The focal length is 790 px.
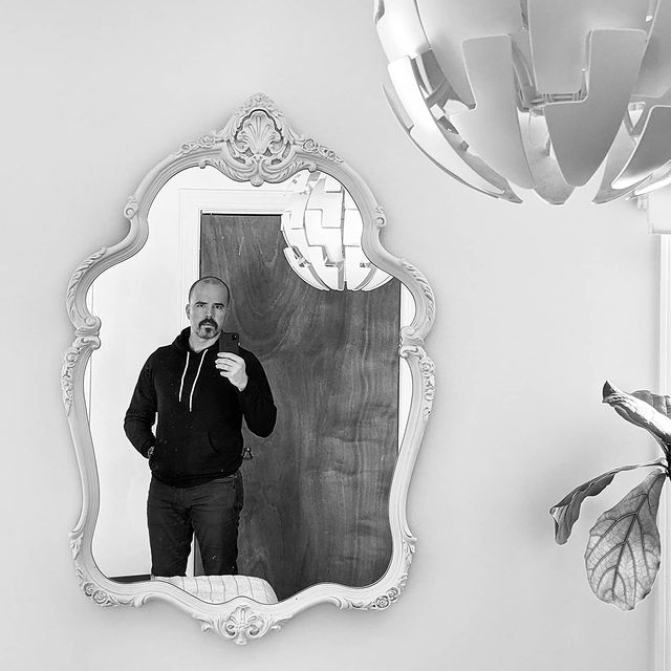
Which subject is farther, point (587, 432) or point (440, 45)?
point (587, 432)

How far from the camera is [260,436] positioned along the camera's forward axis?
188 centimetres

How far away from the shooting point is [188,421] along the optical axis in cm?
186

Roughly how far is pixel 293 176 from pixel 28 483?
964 mm

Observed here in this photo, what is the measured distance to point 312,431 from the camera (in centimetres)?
189

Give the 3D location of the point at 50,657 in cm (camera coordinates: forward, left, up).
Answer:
(186, 67, -76)

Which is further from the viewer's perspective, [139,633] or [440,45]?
[139,633]

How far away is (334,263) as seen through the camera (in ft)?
6.23

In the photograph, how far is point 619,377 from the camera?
194cm

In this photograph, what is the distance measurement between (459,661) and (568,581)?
0.33m

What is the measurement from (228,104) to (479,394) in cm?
94

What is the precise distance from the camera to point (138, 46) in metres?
1.92

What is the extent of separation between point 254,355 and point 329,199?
0.42m

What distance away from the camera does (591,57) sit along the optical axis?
0.59 m

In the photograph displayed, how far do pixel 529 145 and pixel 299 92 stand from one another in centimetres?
127

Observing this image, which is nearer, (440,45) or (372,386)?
(440,45)

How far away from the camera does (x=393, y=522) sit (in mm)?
1873

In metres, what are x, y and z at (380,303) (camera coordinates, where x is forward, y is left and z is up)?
(1.90, -0.11, 0.08)

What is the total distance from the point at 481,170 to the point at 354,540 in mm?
1300

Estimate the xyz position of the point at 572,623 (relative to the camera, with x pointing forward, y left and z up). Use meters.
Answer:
(1.92, -0.58, -0.70)

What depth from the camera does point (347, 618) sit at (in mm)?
1896
